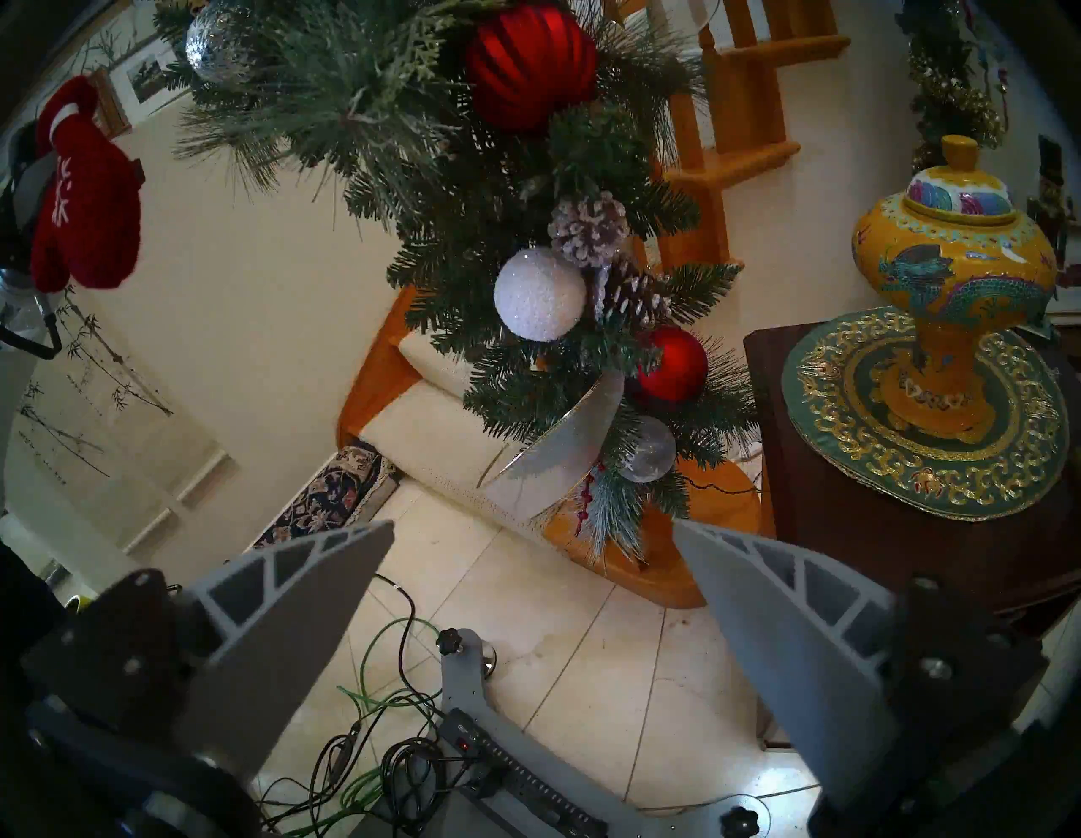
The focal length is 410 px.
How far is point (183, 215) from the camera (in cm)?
106.9
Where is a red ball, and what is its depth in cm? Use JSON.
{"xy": [530, 59], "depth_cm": 18.7}
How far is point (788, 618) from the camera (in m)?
0.065
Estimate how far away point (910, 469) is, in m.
0.254
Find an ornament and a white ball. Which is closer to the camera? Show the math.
Ornament: pixel (651, 461), depth ≈ 46.4 cm
White ball: pixel (538, 286), depth ≈ 27.8 cm
Depths: 27.8 < 46.4
Answer: white ball
